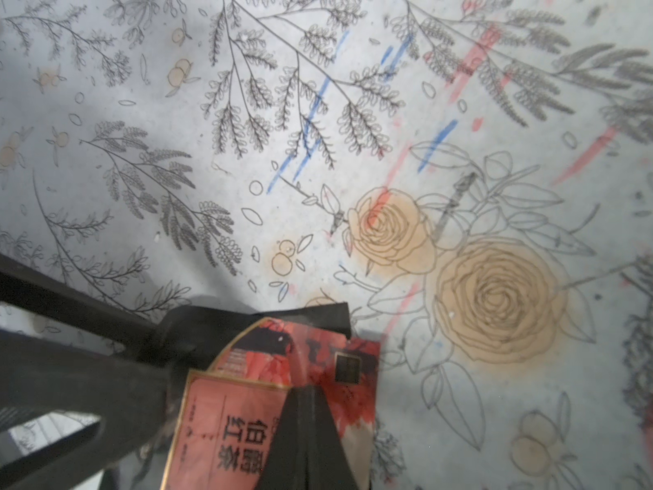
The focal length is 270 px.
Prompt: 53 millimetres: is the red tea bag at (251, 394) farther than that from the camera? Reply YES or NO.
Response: YES

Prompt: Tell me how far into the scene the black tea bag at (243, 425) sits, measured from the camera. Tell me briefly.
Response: Around 93 millimetres.

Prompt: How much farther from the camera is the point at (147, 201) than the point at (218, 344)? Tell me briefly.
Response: 23 millimetres more distance.

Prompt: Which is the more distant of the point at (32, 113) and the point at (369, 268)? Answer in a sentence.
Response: The point at (32, 113) is more distant.

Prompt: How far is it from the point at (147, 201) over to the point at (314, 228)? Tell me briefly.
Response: Just about 82 millimetres.

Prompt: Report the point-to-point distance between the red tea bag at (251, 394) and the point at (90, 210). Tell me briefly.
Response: Just about 117 millimetres.

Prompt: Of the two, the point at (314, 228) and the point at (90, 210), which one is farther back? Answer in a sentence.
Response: I think the point at (90, 210).

